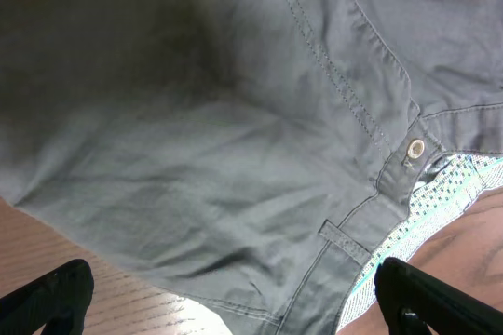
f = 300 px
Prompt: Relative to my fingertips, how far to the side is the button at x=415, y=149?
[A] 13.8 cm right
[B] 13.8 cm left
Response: [A]

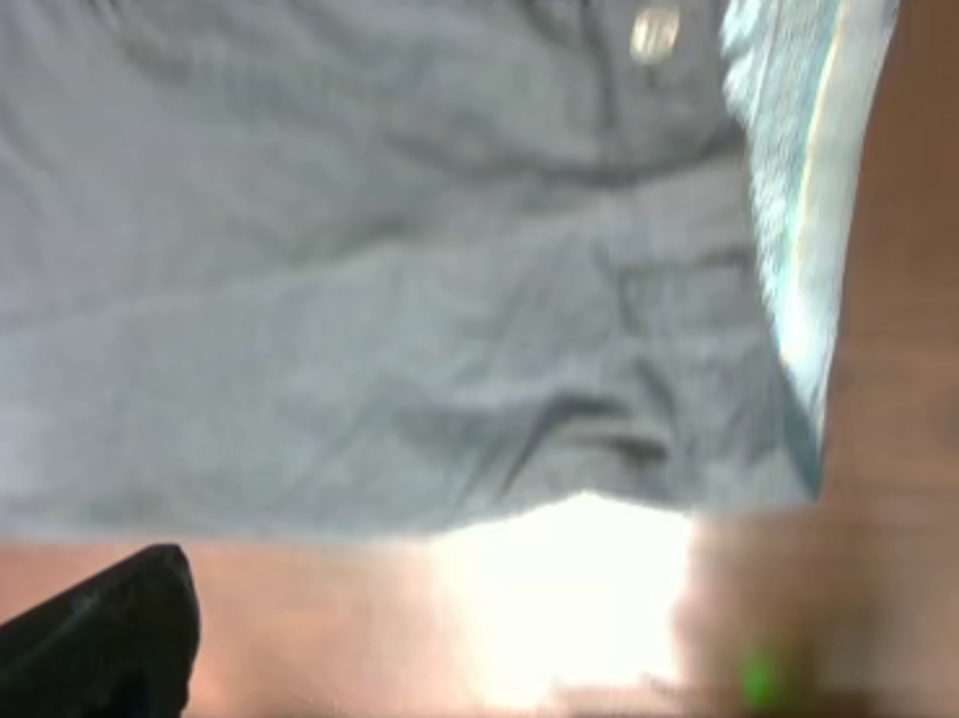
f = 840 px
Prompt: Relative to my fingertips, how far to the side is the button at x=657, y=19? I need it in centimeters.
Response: 1.7 cm right

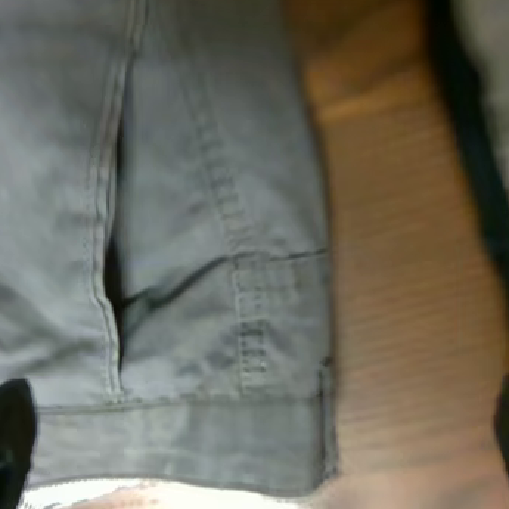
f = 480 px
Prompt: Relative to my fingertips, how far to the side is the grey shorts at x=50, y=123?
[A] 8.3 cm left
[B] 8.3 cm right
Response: [A]

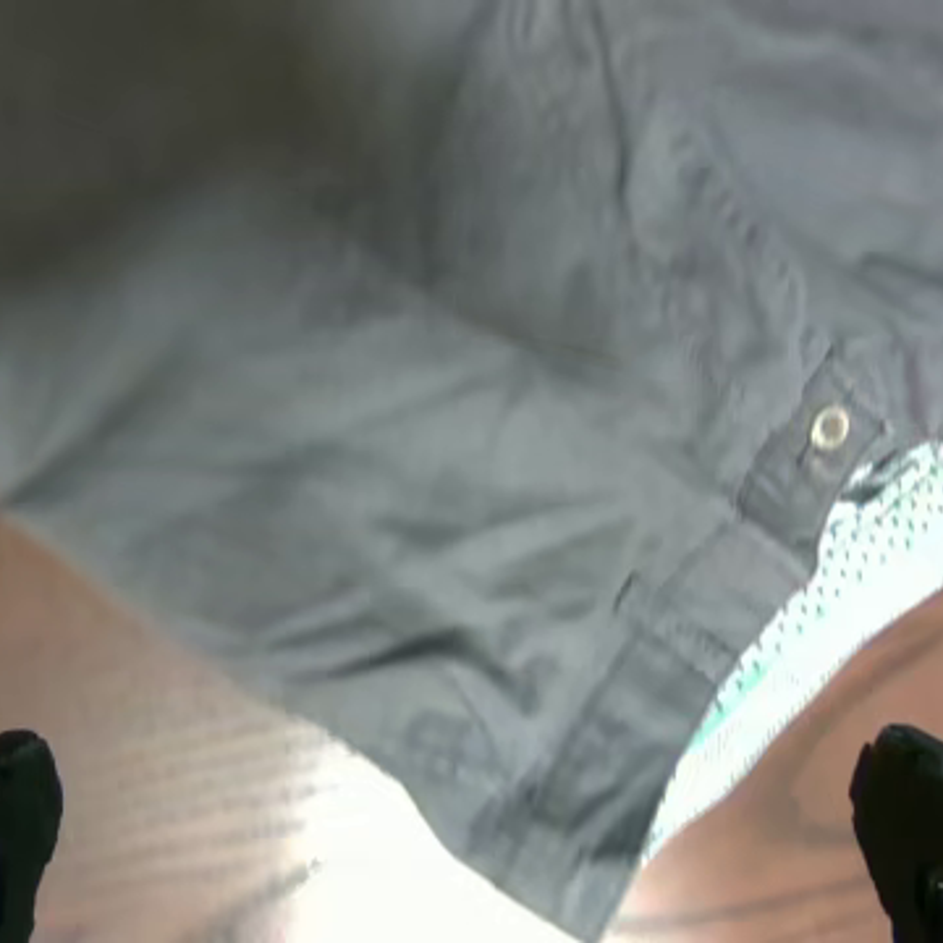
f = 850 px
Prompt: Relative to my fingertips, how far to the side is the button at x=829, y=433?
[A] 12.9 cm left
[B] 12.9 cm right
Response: [B]

